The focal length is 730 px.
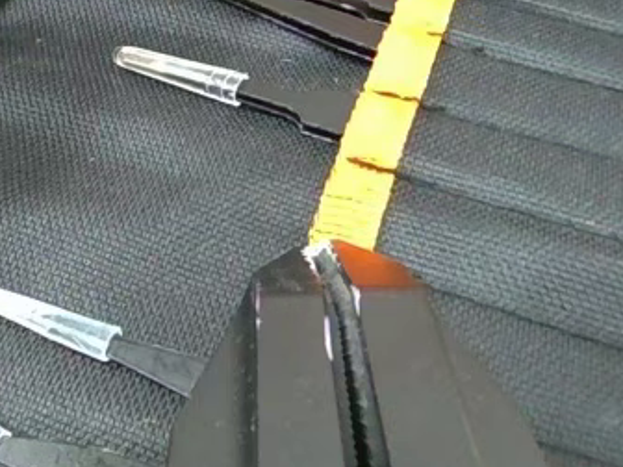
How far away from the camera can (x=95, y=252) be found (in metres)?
0.109

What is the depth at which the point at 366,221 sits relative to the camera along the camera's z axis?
0.372 ft

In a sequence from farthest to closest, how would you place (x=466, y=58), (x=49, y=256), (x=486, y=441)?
(x=466, y=58) → (x=49, y=256) → (x=486, y=441)

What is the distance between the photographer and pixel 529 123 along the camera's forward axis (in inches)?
4.92

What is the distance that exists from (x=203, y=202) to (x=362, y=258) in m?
0.035

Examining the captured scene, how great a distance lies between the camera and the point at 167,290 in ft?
0.354

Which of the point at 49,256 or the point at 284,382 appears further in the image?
the point at 49,256

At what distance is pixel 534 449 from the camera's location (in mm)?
66

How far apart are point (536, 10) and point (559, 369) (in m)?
0.071

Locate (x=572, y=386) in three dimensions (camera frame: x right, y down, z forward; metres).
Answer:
(0.034, 0.020, 0.100)

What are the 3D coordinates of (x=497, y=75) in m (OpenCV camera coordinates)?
(0.033, -0.028, 0.131)

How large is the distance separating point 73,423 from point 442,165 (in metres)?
0.068

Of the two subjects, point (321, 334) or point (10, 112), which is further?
point (10, 112)

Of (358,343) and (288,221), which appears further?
(288,221)

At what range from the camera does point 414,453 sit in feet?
0.203

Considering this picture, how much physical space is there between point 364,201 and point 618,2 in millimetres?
67

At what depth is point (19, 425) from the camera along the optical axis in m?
0.096

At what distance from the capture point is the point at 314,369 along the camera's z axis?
6.8 centimetres

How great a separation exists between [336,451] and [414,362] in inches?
0.54

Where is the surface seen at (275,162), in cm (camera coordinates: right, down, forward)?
(-0.6, -1.2, 12.2)

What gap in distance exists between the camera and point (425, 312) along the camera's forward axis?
78 mm

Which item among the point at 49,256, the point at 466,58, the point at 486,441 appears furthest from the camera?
the point at 466,58
